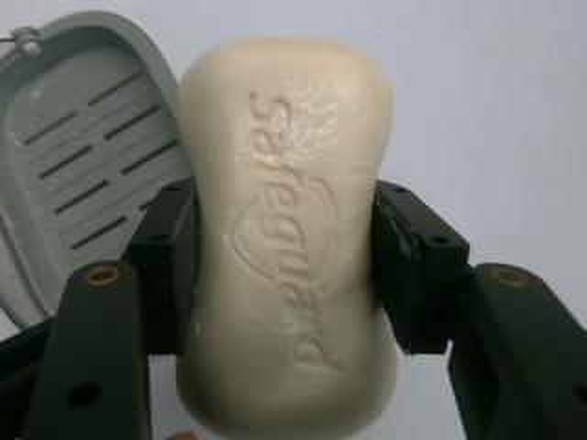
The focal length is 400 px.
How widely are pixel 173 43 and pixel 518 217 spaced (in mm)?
199

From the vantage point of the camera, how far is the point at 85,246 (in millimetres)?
144

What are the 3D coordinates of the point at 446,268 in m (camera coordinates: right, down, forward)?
(0.027, 0.009, 0.072)

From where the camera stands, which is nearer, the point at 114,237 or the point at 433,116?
the point at 114,237

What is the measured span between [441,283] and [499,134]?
18.4cm

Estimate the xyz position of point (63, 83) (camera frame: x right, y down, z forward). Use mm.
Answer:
(-92, -55, 151)

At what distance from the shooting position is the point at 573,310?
212mm

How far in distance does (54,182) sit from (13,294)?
0.150 ft

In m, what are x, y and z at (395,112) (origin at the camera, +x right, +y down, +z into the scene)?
(0.053, -0.057, 0.215)

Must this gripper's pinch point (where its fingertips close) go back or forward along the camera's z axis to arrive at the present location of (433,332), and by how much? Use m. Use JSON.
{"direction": "back", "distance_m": 0.031}

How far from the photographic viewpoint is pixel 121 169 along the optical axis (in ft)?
0.478

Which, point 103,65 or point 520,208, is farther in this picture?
point 520,208

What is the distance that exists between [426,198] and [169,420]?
0.521ft

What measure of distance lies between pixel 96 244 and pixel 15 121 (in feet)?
0.200

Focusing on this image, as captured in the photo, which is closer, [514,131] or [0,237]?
[0,237]

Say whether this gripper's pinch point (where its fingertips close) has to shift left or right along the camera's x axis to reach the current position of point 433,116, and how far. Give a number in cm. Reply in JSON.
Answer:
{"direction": "right", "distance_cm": 8.0}

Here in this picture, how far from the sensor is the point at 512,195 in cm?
21.9

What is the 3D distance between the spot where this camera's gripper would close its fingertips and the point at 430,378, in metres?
0.132

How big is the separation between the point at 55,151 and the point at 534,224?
0.231m

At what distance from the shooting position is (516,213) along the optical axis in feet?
0.713

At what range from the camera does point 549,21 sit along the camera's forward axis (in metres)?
0.251

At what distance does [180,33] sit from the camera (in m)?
0.201

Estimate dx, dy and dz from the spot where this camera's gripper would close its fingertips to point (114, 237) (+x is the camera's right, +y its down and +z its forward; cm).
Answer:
(-6.2, 1.1, 3.6)

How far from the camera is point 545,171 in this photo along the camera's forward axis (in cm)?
22.6

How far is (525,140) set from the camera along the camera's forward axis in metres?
0.228
